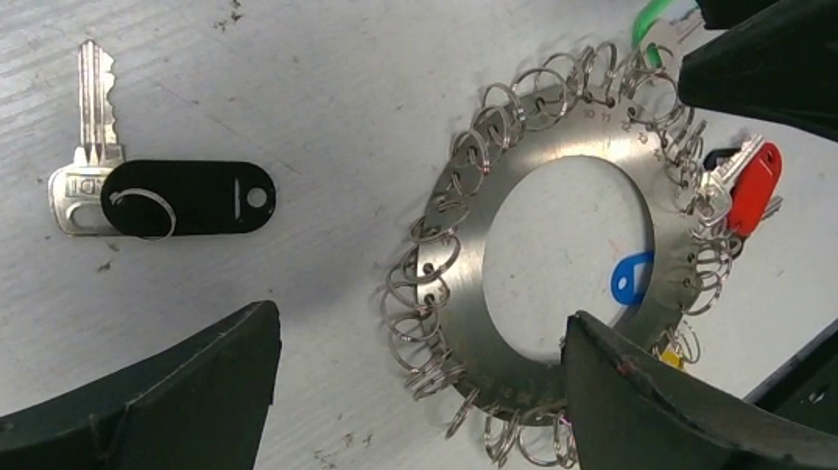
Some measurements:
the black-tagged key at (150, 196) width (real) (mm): 21
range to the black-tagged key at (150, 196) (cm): 17
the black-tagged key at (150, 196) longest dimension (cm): 5
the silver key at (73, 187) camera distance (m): 0.17
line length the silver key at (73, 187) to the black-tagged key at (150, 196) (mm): 20
